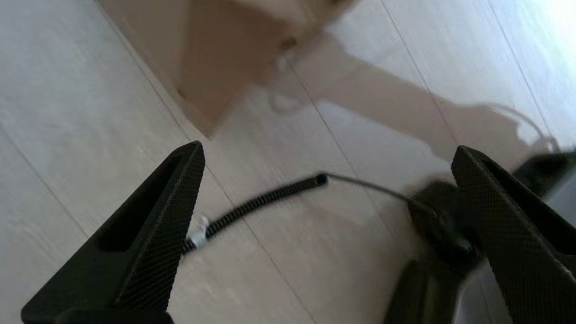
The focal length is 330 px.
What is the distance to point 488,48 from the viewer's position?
639mm

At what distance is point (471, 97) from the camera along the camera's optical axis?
25.06 inches

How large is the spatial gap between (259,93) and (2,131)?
15.37 inches

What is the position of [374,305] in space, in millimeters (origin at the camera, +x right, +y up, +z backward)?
(165, -274, -620)

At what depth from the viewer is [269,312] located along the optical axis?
58.9cm

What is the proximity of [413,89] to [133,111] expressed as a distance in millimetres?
488

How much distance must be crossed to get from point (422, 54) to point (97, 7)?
0.55 m

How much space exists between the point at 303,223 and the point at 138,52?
1.279ft

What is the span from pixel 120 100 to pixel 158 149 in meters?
0.09

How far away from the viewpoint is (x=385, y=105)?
23.80 inches

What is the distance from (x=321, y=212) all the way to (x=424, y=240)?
0.711ft

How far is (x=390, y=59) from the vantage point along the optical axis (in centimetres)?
60.2

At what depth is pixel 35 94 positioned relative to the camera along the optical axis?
51.7 centimetres

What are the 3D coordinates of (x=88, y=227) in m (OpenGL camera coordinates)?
(-0.319, -0.105, -0.539)

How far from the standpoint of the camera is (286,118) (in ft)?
1.89

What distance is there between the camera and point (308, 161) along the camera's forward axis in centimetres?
58.5

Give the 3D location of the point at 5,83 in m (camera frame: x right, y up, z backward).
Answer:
(-0.419, 0.116, -0.509)

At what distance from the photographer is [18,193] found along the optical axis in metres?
0.52
